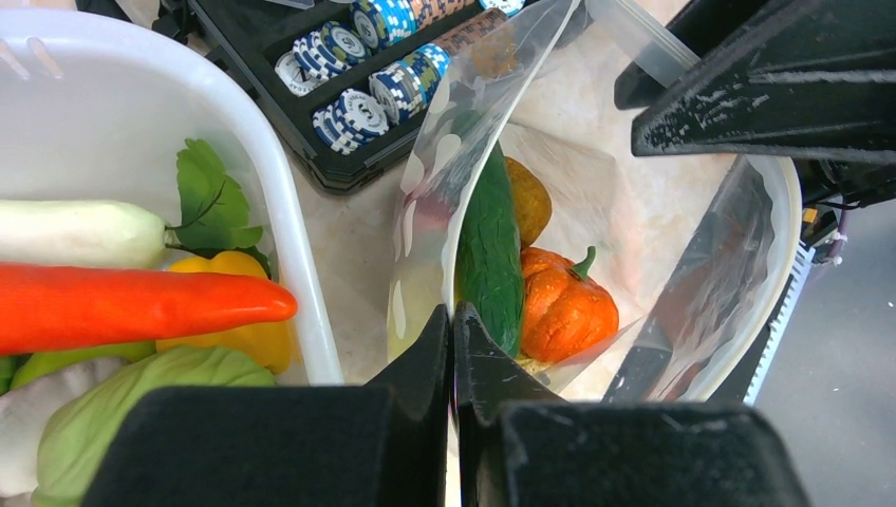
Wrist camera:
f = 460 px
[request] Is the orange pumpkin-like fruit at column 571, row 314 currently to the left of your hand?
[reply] No
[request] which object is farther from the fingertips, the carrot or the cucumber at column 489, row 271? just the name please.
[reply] carrot
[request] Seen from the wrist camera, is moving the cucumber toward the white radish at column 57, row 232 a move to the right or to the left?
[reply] left
